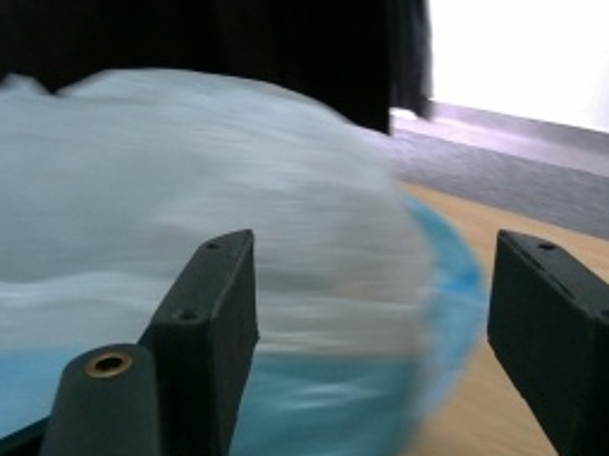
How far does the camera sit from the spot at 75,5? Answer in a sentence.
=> The picture puts the spot at 75,5 at a depth of 1.22 metres.
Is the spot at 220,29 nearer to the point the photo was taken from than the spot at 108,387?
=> no
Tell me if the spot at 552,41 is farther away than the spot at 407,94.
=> no
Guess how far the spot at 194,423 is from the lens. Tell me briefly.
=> The spot at 194,423 sits 0.08 metres from the camera.
